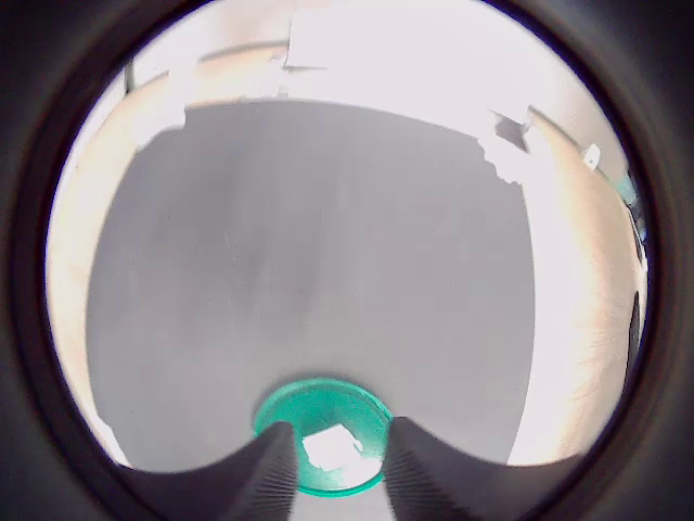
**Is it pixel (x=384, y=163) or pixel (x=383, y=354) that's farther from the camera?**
Pixel (x=384, y=163) is farther.

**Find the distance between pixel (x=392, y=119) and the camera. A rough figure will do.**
It's about 23 cm away.

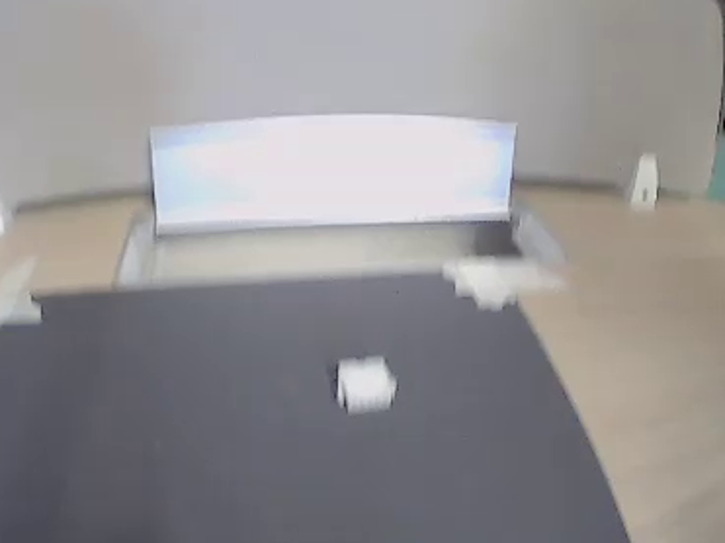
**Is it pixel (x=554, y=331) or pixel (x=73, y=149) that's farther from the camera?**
Pixel (x=73, y=149) is farther.

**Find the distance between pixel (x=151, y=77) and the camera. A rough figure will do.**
It's about 39 cm away.

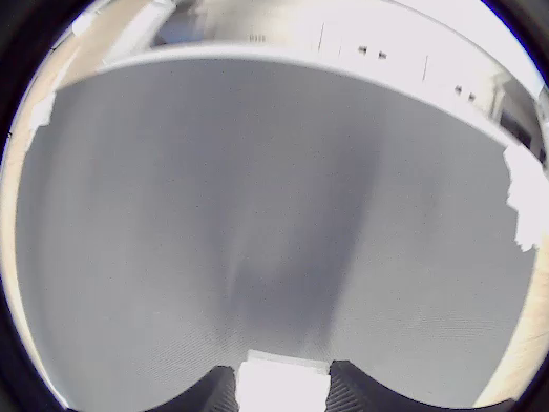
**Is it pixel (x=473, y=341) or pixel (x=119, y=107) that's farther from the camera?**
Pixel (x=119, y=107) is farther.

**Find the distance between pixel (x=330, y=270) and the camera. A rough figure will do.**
It's about 10 cm away.

